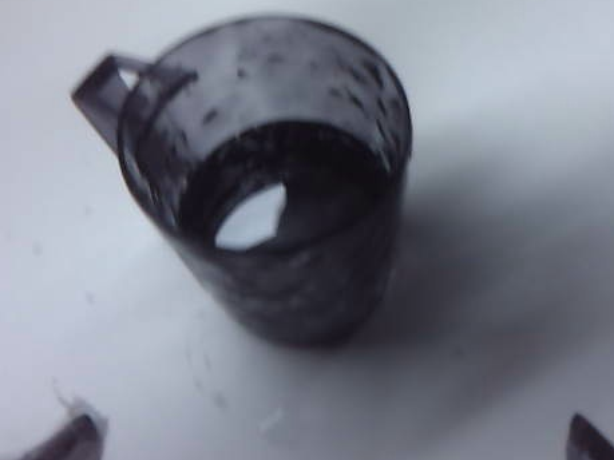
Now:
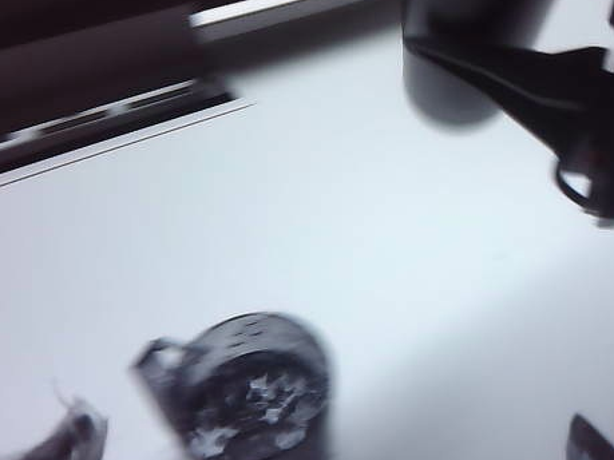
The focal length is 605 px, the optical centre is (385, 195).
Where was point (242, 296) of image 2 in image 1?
hidden
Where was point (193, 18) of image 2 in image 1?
out of view
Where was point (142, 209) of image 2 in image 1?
out of view
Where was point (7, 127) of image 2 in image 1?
out of view
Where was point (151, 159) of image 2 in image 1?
out of view
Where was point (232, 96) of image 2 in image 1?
out of view
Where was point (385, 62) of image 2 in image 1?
out of view
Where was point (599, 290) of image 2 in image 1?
out of view
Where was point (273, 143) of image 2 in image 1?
out of view
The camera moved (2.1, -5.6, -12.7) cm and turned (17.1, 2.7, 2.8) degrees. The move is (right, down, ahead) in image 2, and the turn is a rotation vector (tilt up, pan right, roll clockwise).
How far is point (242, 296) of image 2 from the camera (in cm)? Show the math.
In image 1: hidden, so can't triangulate
Depth by eye ≈ 43.3 cm
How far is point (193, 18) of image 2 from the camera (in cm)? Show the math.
In image 1: out of view, so can't triangulate
Depth by eye ≈ 61.4 cm
